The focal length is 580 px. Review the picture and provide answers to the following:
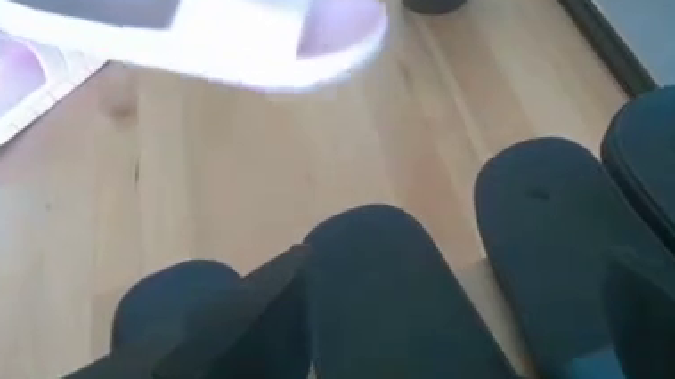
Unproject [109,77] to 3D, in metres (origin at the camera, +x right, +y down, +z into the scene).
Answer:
(-0.258, -0.129, 0.693)

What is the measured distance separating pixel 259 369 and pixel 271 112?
1.760ft

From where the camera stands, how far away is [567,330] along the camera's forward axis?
246 millimetres

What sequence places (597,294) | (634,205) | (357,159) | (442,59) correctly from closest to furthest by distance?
(597,294) → (634,205) → (357,159) → (442,59)

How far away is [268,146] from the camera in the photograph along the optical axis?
58.0 cm

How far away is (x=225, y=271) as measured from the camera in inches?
11.78

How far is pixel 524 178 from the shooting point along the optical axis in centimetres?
29.8

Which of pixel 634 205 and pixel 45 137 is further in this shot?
pixel 45 137

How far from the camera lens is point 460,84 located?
575mm

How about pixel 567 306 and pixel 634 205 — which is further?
pixel 634 205

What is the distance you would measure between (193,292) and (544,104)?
0.39 metres

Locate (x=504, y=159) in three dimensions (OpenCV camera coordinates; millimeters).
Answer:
(93, -17, 306)

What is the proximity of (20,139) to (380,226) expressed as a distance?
0.52 meters

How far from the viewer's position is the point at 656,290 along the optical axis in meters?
0.08

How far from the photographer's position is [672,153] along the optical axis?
11.24 inches

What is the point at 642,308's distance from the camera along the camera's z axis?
0.08 m

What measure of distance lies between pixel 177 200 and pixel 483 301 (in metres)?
0.36

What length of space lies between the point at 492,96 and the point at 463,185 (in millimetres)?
111

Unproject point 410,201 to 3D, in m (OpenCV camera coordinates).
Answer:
(0.067, 0.011, 0.507)

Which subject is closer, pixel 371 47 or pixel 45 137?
pixel 371 47

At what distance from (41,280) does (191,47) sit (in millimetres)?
305

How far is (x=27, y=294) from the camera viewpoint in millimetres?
540

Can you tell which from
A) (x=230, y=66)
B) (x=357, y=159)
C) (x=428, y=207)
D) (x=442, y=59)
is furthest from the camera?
(x=442, y=59)
